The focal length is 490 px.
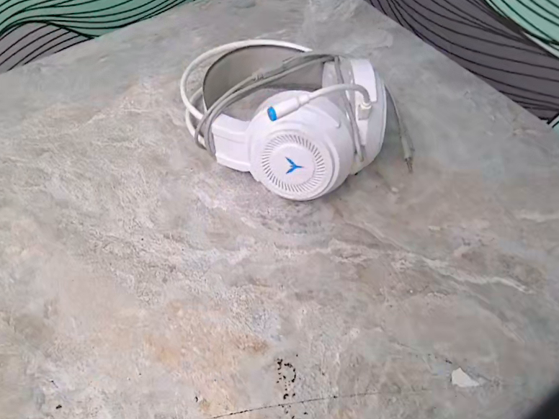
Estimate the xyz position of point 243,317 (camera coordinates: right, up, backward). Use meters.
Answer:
(-0.032, -0.087, -0.402)

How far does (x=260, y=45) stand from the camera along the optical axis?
571mm

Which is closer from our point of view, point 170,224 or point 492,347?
point 492,347

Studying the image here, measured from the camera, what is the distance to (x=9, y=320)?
374 mm

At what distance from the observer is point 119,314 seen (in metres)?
0.39

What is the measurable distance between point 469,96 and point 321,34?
0.20 metres

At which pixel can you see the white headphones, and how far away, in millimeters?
[298,131], 425 millimeters

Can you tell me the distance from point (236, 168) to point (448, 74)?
1.041 ft

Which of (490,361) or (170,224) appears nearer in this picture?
(490,361)

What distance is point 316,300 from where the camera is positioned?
0.42 metres

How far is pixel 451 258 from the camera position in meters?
0.47

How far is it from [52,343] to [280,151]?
0.806 ft

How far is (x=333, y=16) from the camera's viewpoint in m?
0.71

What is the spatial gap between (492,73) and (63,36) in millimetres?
553

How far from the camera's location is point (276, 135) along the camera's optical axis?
0.43m

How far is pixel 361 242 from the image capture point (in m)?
0.47

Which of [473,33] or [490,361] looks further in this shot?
[473,33]

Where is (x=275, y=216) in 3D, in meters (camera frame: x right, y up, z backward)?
(-0.006, -0.009, -0.477)
